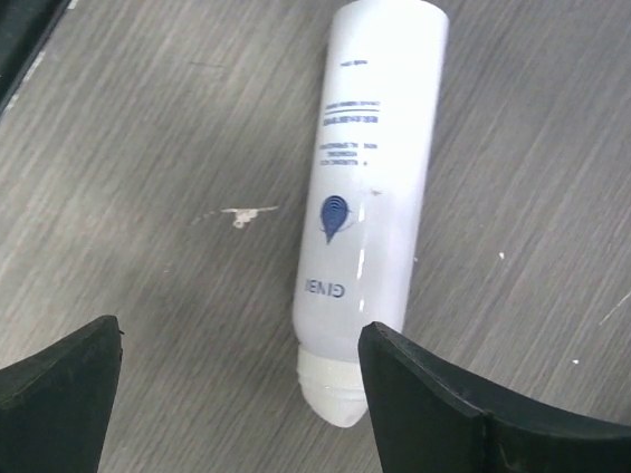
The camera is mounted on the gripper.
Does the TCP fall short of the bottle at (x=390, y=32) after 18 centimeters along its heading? no
